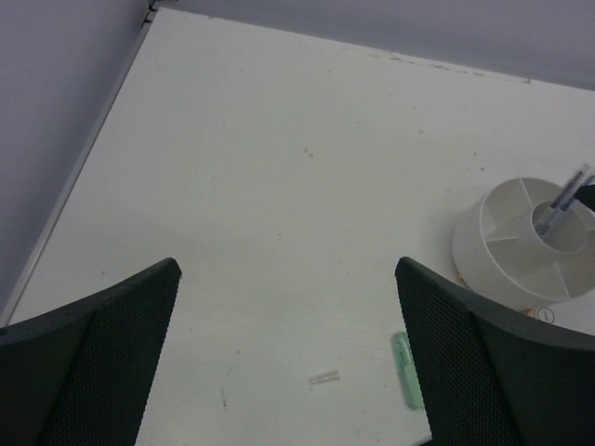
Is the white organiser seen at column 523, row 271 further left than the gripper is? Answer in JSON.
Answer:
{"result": false}
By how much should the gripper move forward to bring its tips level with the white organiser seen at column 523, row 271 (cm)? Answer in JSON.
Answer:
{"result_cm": 16.0}
